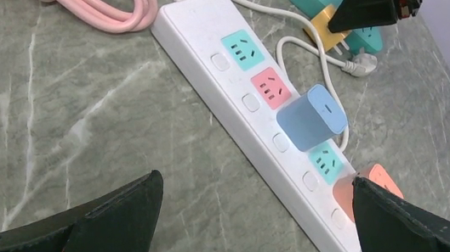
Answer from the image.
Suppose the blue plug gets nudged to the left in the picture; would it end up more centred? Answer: yes
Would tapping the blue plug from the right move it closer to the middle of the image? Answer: yes
